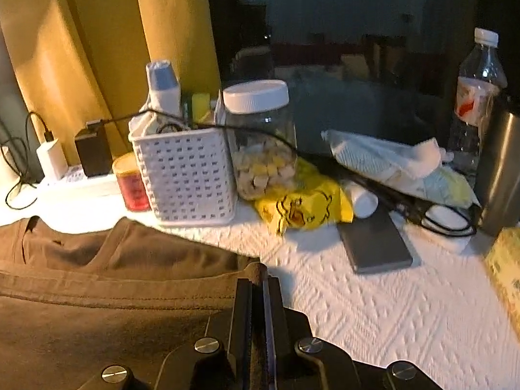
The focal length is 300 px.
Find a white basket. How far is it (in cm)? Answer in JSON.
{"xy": [187, 176], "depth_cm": 29.5}
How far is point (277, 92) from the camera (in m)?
0.26
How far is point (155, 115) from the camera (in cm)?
30.2
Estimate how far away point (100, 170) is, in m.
0.38
